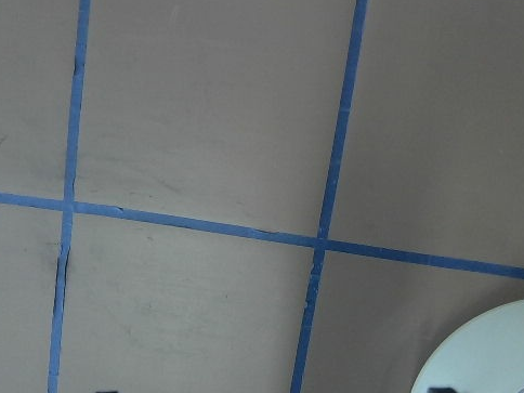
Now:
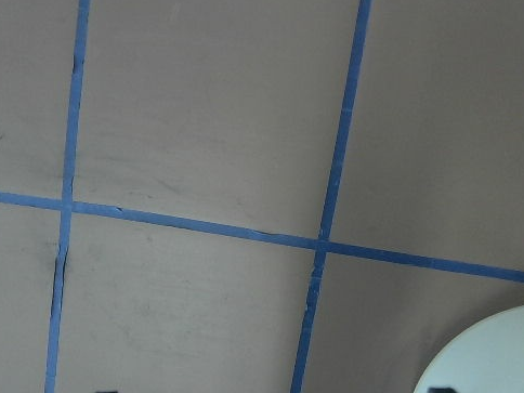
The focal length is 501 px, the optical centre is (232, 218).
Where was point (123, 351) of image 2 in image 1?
[125, 349]
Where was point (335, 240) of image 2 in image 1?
[333, 238]
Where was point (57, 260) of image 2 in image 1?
[59, 260]
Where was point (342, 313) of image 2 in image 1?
[342, 310]
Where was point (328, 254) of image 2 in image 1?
[327, 252]
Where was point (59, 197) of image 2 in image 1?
[60, 198]
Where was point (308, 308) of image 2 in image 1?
[307, 305]
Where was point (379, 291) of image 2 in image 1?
[378, 288]
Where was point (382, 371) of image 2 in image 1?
[382, 368]
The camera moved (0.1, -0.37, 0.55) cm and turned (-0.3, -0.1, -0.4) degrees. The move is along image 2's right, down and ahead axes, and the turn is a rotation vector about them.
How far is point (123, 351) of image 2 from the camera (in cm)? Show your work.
Same point in image 1: (125, 349)
Lens distortion: small
Corrected for the turn = (125, 349) rotated by (0.3, 0.1, 0.4) degrees = (125, 345)
Disparity in y = 345 − 351 = -6 px, too small to triangulate
Estimated depth ≈ 48.4 cm
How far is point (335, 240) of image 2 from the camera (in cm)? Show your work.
Same point in image 1: (333, 238)
Lens distortion: small
Corrected for the turn = (333, 238) rotated by (0.3, 0.1, 0.4) degrees = (334, 236)
Disparity in y = 236 − 240 = -4 px, too small to triangulate
Estimated depth ≈ 44.8 cm
